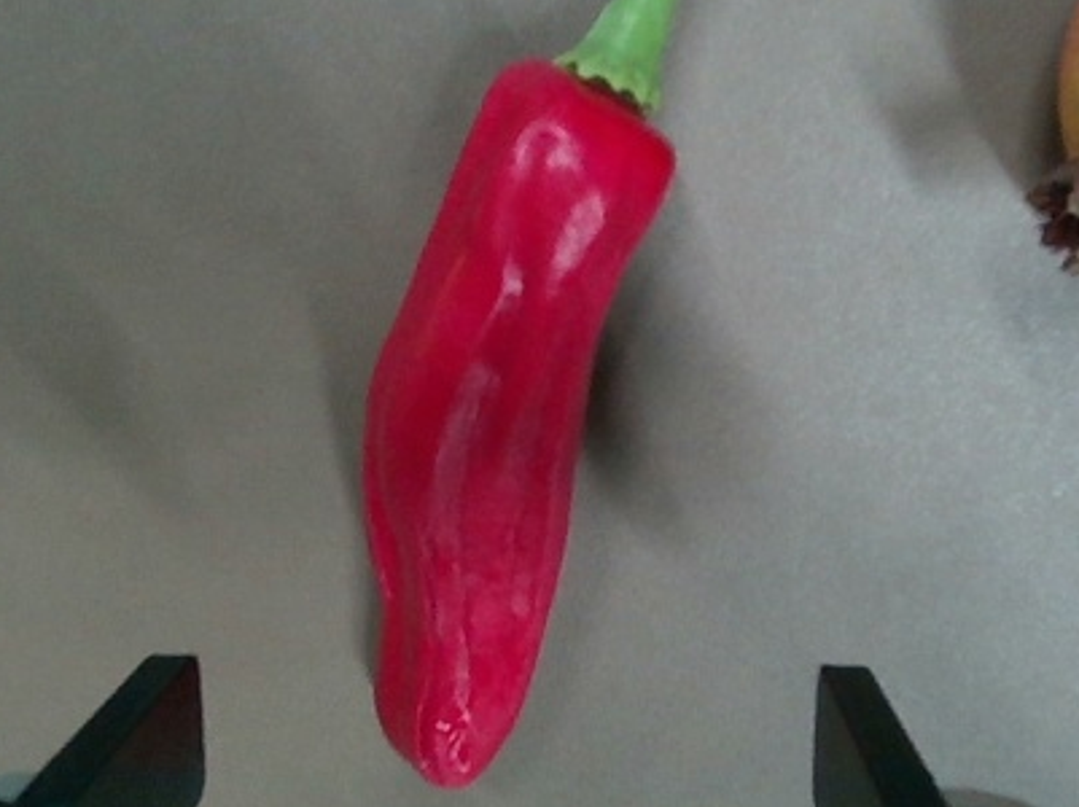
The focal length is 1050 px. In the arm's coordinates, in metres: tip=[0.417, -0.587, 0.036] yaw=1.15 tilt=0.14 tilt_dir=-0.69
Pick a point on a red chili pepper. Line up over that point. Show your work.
Red chili pepper: pixel (474, 412)
Spot straight below the gripper: (519, 671)
Offset right in the picture ≈ -0.004 m
Offset up in the picture ≈ 0.050 m
Picture right, in the arm's axes = (cos(yaw), sin(yaw)) = (cos(1.15), sin(1.15)) = (0.408, 0.913)
Picture up, in the arm's axes = (-sin(yaw), cos(yaw)) = (-0.913, 0.408)
Move = offset right · picture right + offset up · picture up = -0.004 · (0.408, 0.913) + 0.050 · (-0.913, 0.408) = (-0.047, 0.017) m
Target = tip + move = (0.417, -0.587) + (-0.047, 0.017) = (0.370, -0.570) m
Length of the move = √((-0.047)² + 0.017²) = 0.050 m
Lined up before moving (within 0.02 m)? 0.050 ≥ 0.02, so no
